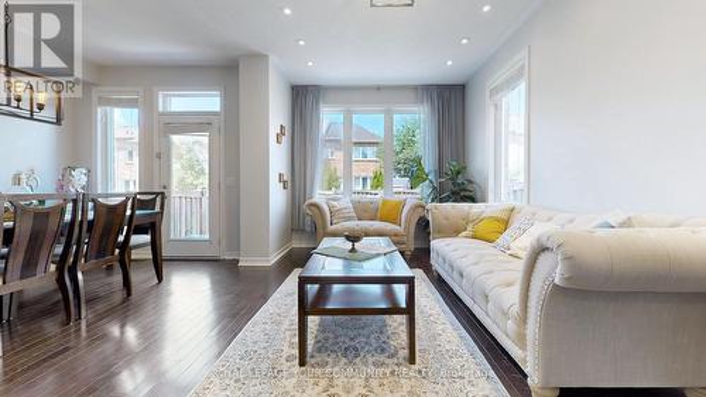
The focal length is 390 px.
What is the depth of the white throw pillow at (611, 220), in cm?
204.2
